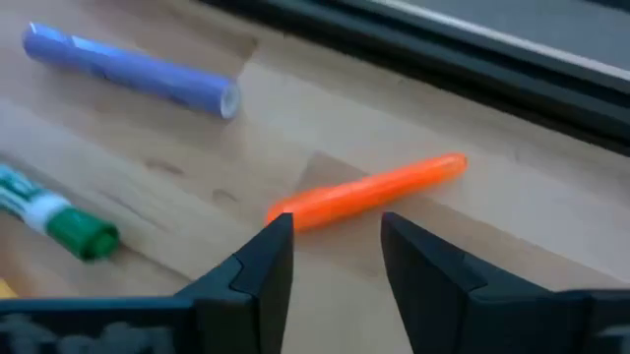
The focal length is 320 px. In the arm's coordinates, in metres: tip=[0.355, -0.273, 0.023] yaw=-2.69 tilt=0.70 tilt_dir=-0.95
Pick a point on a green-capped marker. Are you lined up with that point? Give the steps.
Green-capped marker: at (59, 218)
Where the gripper would land if lowered vertically: (347, 240)
Gap right in the picture ~ -0.123 m
Gap up in the picture ~ 0.007 m
Picture right, in the arm's axes = (cos(yaw), sin(yaw)) = (cos(-2.69), sin(-2.69)) = (-0.900, -0.436)
Picture up, in the arm's axes = (-sin(yaw), cos(yaw)) = (0.436, -0.900)
Move = gap right * picture right + gap up * picture up = -0.123 * (-0.900, -0.436) + 0.007 * (0.436, -0.900) = (0.114, 0.047) m
Goal = tip + move = (0.355, -0.273) + (0.114, 0.047) = (0.469, -0.226) m
Length of the move = sqrt(0.114**2 + 0.047**2) = 0.123 m
Lined up (within 0.02 m)? 0.123 >= 0.02, so no
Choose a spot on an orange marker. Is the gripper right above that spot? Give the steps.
Orange marker: at (369, 192)
Where the gripper would land if lowered vertically: (347, 240)
Gap right in the picture ~ 0.011 m
Gap up in the picture ~ 0.019 m
Picture right, in the arm's axes = (cos(yaw), sin(yaw)) = (cos(-2.69), sin(-2.69)) = (-0.900, -0.436)
Picture up, in the arm's axes = (-sin(yaw), cos(yaw)) = (0.436, -0.900)
Move = gap right * picture right + gap up * picture up = 0.011 * (-0.900, -0.436) + 0.019 * (0.436, -0.900) = (-0.002, -0.022) m
Goal = tip + move = (0.355, -0.273) + (-0.002, -0.022) = (0.353, -0.295) m
Length of the move = sqrt((-0.002)**2 + (-0.022)**2) = 0.022 m
Lined up (within 0.02 m)? 0.022 >= 0.02, so no
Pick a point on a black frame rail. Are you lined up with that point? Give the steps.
Black frame rail: at (473, 59)
Where the gripper would land if lowered vertically: (347, 240)
Gap right in the picture ~ 0.062 m
Gap up in the picture ~ 0.082 m
Picture right, in the arm's axes = (cos(yaw), sin(yaw)) = (cos(-2.69), sin(-2.69)) = (-0.900, -0.436)
Picture up, in the arm's axes = (-sin(yaw), cos(yaw)) = (0.436, -0.900)
Move = gap right * picture right + gap up * picture up = 0.062 * (-0.900, -0.436) + 0.082 * (0.436, -0.900) = (-0.020, -0.101) m
Goal = tip + move = (0.355, -0.273) + (-0.020, -0.101) = (0.335, -0.374) m
Length of the move = sqrt((-0.020)**2 + (-0.101)**2) = 0.103 m
Lined up (within 0.02 m)? 0.103 >= 0.02, so no
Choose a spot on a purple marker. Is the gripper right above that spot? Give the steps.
Purple marker: at (133, 72)
Where the gripper would land if lowered vertically: (347, 240)
Gap right in the picture ~ -0.100 m
Gap up in the picture ~ 0.078 m
Picture right, in the arm's axes = (cos(yaw), sin(yaw)) = (cos(-2.69), sin(-2.69)) = (-0.900, -0.436)
Picture up, in the arm's axes = (-sin(yaw), cos(yaw)) = (0.436, -0.900)
Move = gap right * picture right + gap up * picture up = -0.100 * (-0.900, -0.436) + 0.078 * (0.436, -0.900) = (0.124, -0.027) m
Goal = tip + move = (0.355, -0.273) + (0.124, -0.027) = (0.479, -0.300) m
Length of the move = sqrt(0.124**2 + (-0.027)**2) = 0.127 m
Lined up (within 0.02 m)? 0.127 >= 0.02, so no
